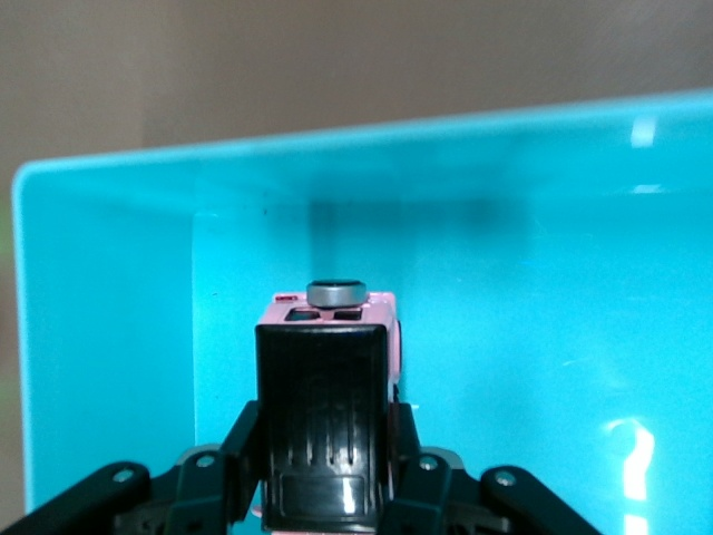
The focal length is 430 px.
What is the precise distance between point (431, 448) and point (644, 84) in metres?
0.168

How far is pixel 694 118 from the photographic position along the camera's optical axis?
117 millimetres

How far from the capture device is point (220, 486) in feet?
0.343

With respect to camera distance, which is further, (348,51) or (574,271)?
(348,51)

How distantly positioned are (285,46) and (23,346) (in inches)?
7.38

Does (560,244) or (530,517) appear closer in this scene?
(530,517)

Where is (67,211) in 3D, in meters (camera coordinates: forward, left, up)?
(0.185, 0.126, 0.025)

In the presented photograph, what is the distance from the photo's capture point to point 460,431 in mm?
207

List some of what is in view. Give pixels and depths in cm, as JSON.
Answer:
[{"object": "jeep", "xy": [328, 385], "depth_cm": 13.3}]

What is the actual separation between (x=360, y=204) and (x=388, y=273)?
0.124ft

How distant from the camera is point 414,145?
0.144 m

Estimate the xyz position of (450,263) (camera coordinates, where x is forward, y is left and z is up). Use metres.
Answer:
(0.206, -0.044, 0.003)

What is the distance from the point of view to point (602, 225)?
0.612 ft

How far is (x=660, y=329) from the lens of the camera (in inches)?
7.13

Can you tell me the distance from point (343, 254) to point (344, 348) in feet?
0.316

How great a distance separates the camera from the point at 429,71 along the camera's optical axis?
0.672 ft

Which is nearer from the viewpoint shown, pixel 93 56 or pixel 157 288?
pixel 157 288

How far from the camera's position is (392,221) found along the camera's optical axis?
214 millimetres
